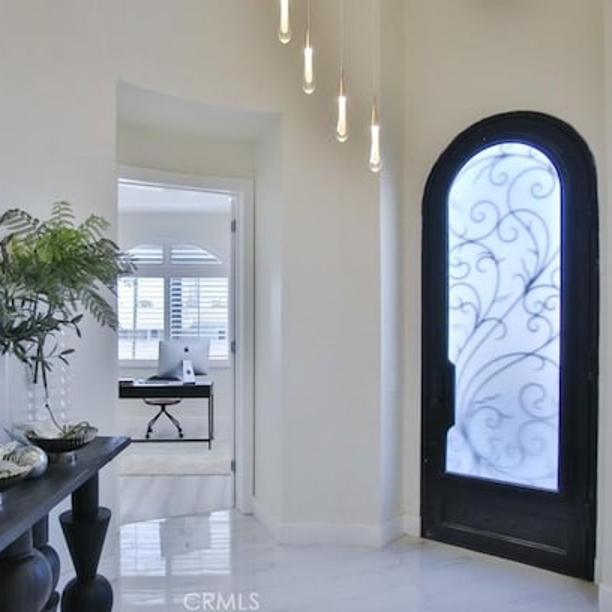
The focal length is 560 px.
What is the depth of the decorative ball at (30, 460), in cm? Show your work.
Edges: (14, 459), (48, 459)
Actual size ≈ 12.3 cm
Size in the image = 48 - 14 = 34 px
Depth = focal length × actual size / size in the image = 560 × 12.3 / 34 = 202.6 cm
